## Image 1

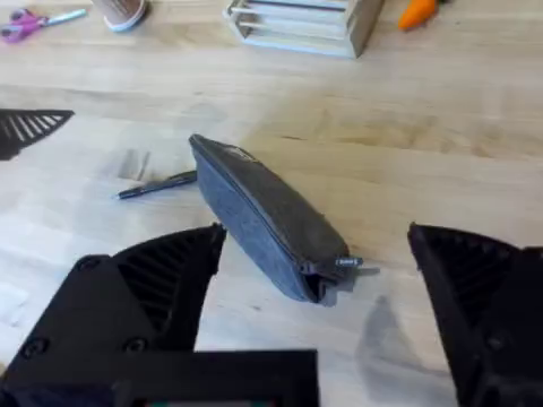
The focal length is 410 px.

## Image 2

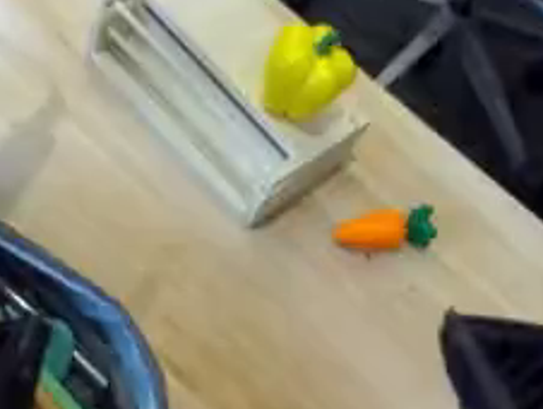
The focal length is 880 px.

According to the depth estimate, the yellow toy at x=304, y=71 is 0.574 m from the camera.
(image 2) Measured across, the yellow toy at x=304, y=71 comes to 0.062 m.
